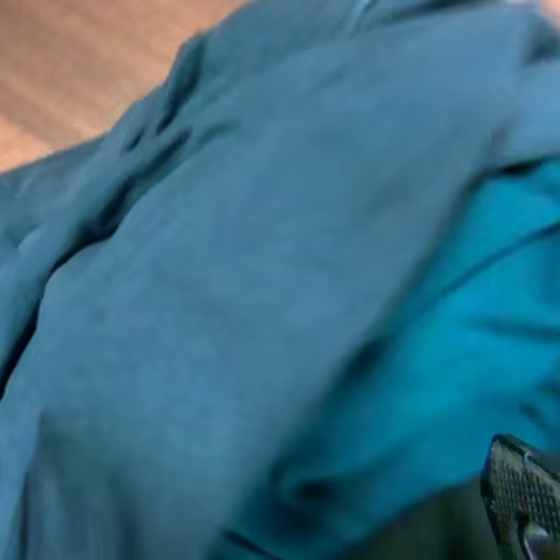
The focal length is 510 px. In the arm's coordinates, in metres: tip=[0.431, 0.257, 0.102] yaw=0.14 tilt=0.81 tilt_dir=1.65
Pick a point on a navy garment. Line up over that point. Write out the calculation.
Navy garment: pixel (165, 308)
Spot straight below the gripper: (221, 462)
Gap right in the picture ≈ -0.019 m
Gap up in the picture ≈ 0.043 m
Picture right, in the arm's axes = (cos(yaw), sin(yaw)) = (cos(0.14), sin(0.14)) = (0.990, 0.140)
Picture up, in the arm's axes = (-sin(yaw), cos(yaw)) = (-0.140, 0.990)
Move = gap right × picture right + gap up × picture up = -0.019 × (0.990, 0.140) + 0.043 × (-0.140, 0.990) = (-0.025, 0.040) m
Target = tip + move = (0.431, 0.257) + (-0.025, 0.040) = (0.406, 0.297) m
Distance to move = √((-0.025)² + 0.040²) = 0.047 m
Lined up already (within 0.02 m)? 0.047 ≥ 0.02, so no
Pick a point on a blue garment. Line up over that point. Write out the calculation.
Blue garment: pixel (531, 349)
Spot straight below the gripper: (221, 462)
Gap right in the picture ≈ 0.087 m
Gap up in the picture ≈ 0.030 m
Picture right, in the arm's axes = (cos(yaw), sin(yaw)) = (cos(0.14), sin(0.14)) = (0.990, 0.140)
Picture up, in the arm's axes = (-sin(yaw), cos(yaw)) = (-0.140, 0.990)
Move = gap right × picture right + gap up × picture up = 0.087 × (0.990, 0.140) + 0.030 × (-0.140, 0.990) = (0.082, 0.042) m
Target = tip + move = (0.431, 0.257) + (0.082, 0.042) = (0.513, 0.299) m
Distance to move = √(0.082² + 0.042²) = 0.092 m
Lined up already (within 0.02 m)? 0.092 ≥ 0.02, so no
